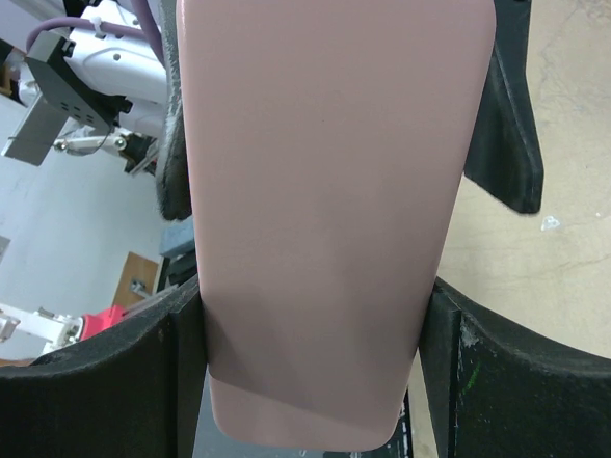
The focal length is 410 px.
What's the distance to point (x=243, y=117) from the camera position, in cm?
9.2
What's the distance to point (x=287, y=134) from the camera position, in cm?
9.3
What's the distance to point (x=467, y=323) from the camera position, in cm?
9.4
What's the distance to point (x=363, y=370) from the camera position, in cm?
12.8
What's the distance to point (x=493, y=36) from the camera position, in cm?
8.6
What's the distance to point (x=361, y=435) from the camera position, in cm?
14.3
